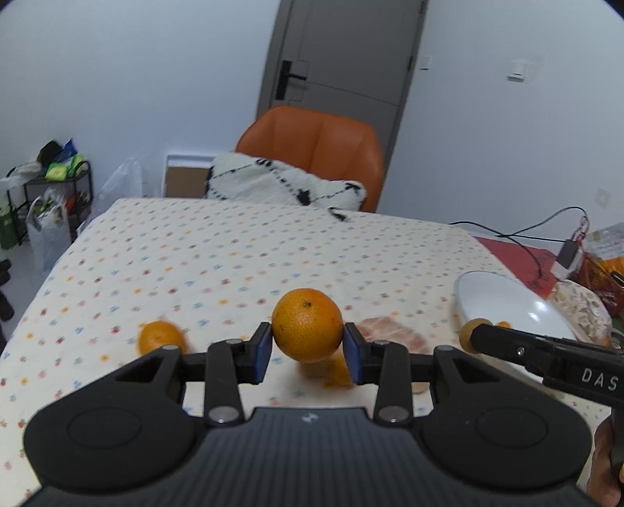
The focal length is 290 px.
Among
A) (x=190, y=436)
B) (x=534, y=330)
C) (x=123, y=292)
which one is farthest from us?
(x=534, y=330)

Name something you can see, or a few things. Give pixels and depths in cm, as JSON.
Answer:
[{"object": "grey door", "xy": [343, 59], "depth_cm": 134.3}, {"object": "tablecloth", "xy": [234, 265], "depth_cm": 31.6}, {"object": "orange chair", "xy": [320, 144], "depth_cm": 89.7}, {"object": "white black-patterned cushion", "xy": [281, 183], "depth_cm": 80.1}]

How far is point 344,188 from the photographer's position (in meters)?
0.817

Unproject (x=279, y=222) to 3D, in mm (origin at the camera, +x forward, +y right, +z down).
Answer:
(434, -46, -58)

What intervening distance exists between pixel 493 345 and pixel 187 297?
0.824ft

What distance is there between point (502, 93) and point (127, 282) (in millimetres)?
1368

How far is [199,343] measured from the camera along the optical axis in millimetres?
216

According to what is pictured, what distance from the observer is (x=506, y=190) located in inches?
36.26

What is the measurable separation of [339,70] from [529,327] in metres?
1.590

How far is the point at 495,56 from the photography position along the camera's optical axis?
0.837m

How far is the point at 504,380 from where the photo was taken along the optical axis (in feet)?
0.210

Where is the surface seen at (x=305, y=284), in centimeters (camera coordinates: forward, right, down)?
(31.3, -0.4, 2.6)

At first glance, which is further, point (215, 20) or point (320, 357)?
point (215, 20)

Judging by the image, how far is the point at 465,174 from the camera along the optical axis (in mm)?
1139

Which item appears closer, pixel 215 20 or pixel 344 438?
pixel 344 438

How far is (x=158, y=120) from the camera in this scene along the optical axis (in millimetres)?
1307

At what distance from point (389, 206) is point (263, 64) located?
3.735 feet

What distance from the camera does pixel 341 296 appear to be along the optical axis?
307 mm
